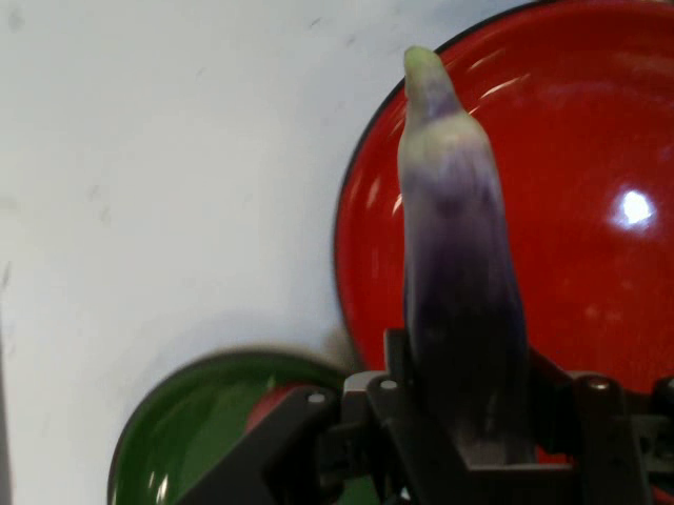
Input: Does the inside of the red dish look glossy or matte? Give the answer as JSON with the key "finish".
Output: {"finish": "glossy"}
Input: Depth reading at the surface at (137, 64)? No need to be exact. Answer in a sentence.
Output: I'd estimate 0.40 meters.
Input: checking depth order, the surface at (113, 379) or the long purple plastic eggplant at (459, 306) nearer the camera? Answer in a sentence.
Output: The long purple plastic eggplant at (459, 306) is nearer.
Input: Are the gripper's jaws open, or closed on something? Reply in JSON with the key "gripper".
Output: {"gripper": "closed on something"}
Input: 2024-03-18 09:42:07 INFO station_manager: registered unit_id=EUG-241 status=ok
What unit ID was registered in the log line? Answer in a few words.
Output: The unit ID is EUG-241.
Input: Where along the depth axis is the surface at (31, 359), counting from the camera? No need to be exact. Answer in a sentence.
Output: I'd say 0.45 meters.
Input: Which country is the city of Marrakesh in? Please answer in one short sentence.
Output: Marrakesh is in Morocco.
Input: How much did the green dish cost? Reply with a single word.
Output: Unknown
